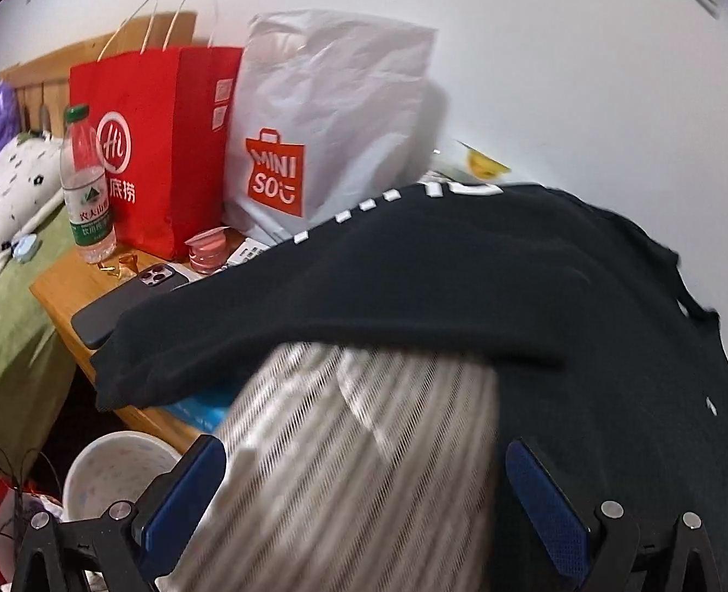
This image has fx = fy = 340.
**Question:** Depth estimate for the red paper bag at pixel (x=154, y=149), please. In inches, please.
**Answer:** 11.3 inches

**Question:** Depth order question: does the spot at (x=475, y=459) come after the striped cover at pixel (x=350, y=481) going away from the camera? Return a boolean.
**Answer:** true

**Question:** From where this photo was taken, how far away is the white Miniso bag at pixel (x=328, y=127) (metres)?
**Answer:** 0.313 metres

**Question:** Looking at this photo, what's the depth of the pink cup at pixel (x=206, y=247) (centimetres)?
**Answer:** 37.1 centimetres

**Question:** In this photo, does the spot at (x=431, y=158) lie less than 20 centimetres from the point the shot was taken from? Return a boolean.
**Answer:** false

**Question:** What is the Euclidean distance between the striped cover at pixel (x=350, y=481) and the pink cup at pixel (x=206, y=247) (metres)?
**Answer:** 0.343 metres

